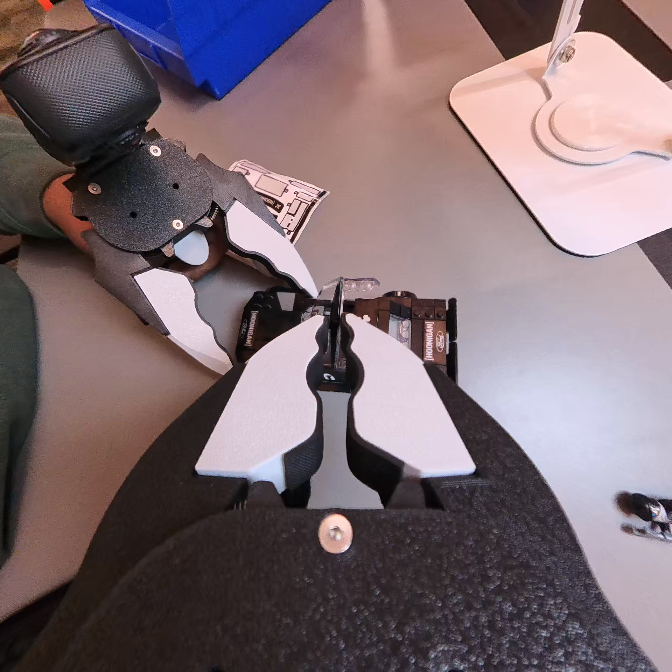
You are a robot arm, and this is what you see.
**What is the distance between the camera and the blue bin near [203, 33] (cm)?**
approximately 27.9 cm

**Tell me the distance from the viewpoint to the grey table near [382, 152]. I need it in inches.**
approximately 11.1 in

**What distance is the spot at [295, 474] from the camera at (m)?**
approximately 0.071 m

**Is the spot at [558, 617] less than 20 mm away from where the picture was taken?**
no

